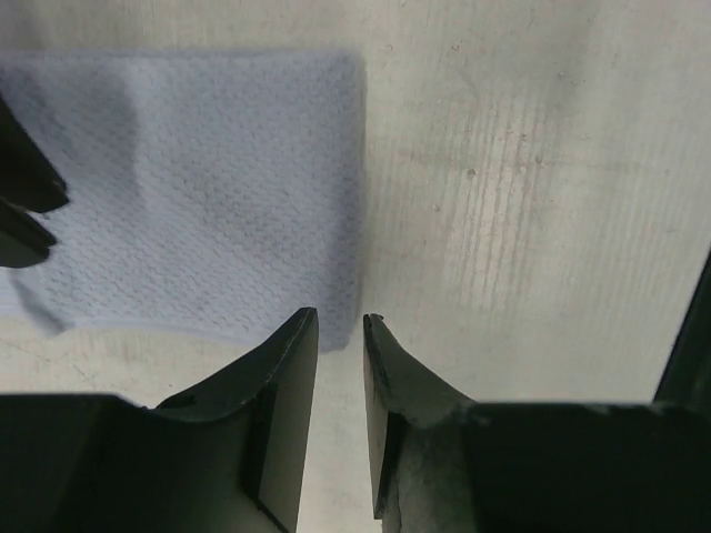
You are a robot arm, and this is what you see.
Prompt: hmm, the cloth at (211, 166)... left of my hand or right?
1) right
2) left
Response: 2

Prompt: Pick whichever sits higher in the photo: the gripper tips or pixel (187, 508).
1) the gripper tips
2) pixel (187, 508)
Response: 1

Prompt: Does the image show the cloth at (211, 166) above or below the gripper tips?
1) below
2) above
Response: 2

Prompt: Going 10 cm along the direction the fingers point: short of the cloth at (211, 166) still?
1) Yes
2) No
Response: 2

